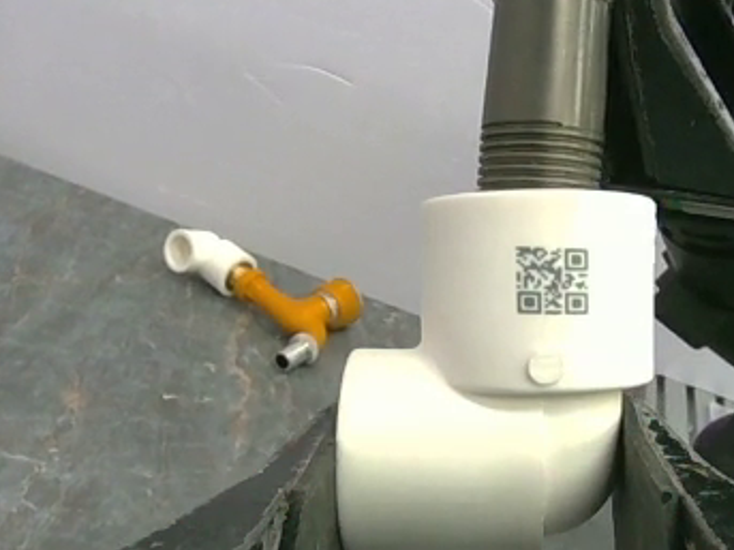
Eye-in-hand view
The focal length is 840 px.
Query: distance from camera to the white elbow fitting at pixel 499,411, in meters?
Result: 0.121
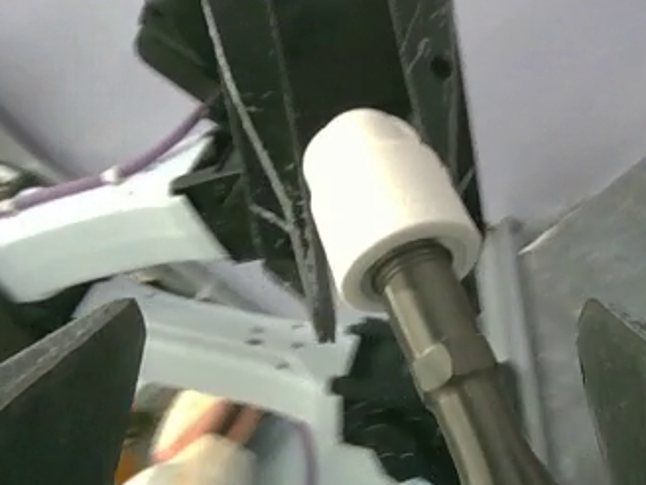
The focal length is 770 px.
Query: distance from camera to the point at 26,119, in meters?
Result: 0.789
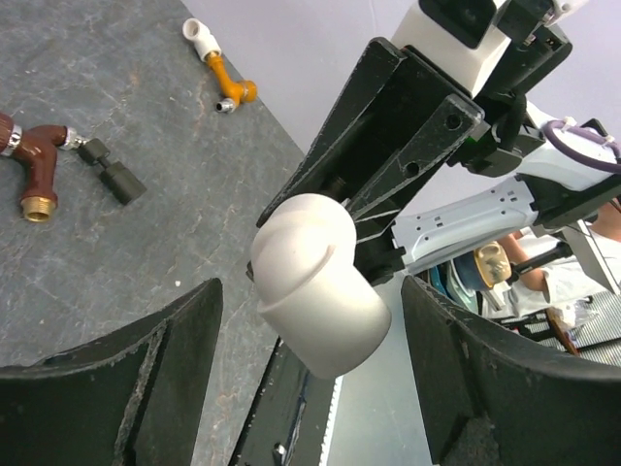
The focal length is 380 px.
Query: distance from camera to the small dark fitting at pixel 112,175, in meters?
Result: 0.391
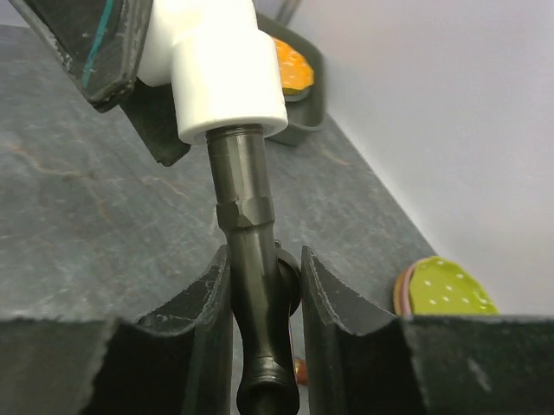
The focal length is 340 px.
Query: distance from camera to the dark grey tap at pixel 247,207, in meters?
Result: 0.117
